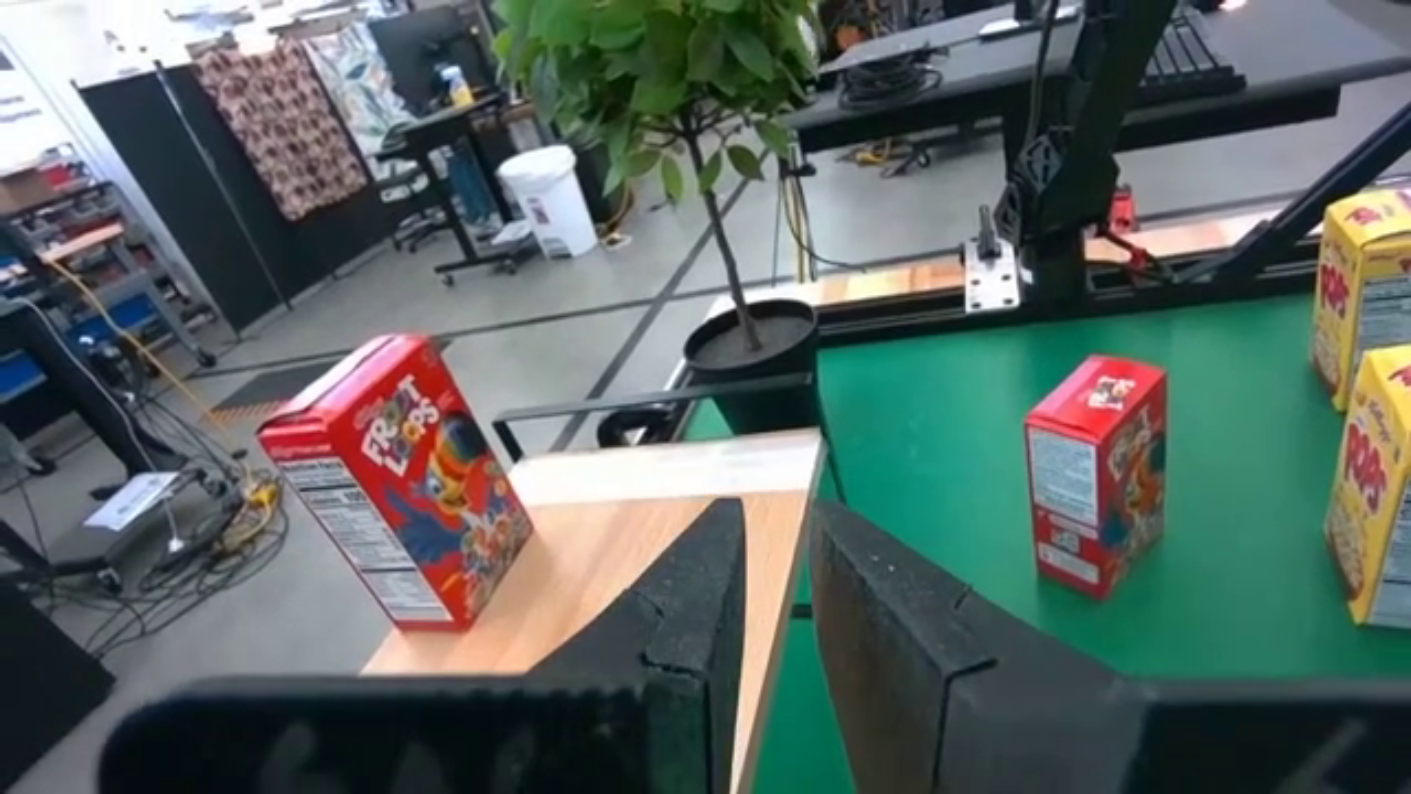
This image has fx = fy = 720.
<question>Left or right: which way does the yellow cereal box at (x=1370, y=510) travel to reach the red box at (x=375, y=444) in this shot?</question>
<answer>Left.</answer>
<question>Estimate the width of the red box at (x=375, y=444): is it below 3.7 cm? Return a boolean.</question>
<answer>False</answer>
